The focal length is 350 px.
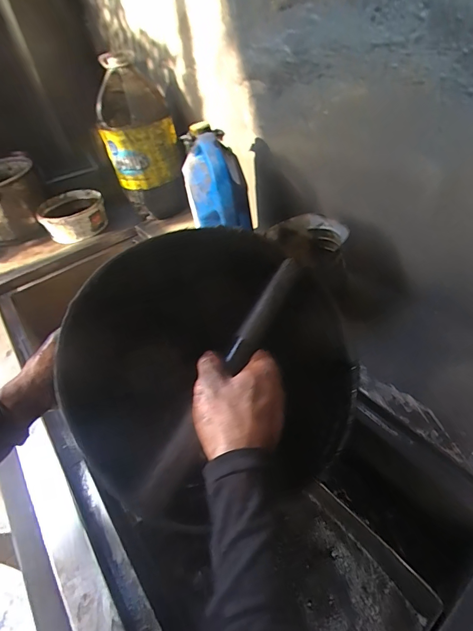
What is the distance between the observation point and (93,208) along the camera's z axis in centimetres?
107.5

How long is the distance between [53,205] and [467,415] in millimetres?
1245

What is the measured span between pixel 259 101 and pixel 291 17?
0.17m

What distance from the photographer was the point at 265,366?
0.29m

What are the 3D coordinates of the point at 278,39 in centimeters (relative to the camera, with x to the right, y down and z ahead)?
(7.7, -49.9, 63.5)

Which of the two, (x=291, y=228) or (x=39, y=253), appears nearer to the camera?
(x=291, y=228)

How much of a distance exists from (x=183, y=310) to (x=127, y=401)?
218 millimetres

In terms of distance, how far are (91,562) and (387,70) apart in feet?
2.60

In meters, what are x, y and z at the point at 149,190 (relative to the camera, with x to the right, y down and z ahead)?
(-0.257, -0.369, 1.035)

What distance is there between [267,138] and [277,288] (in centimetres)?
55.9

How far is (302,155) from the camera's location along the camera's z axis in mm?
746

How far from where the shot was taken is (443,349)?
60.2cm

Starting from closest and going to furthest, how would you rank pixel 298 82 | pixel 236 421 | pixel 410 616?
pixel 236 421
pixel 410 616
pixel 298 82

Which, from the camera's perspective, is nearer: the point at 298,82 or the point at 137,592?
the point at 137,592

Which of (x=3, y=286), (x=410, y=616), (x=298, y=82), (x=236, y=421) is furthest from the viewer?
(x=3, y=286)

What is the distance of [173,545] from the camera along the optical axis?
0.50 m

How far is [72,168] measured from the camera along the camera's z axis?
1.26 metres

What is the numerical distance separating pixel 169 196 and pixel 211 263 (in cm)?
63.5

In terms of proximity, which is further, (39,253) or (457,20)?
(39,253)

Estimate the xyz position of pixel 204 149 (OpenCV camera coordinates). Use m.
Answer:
(-0.062, -0.320, 0.677)

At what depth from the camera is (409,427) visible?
52.7 centimetres

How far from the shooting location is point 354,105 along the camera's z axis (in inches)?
23.30

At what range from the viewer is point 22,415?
0.43 meters
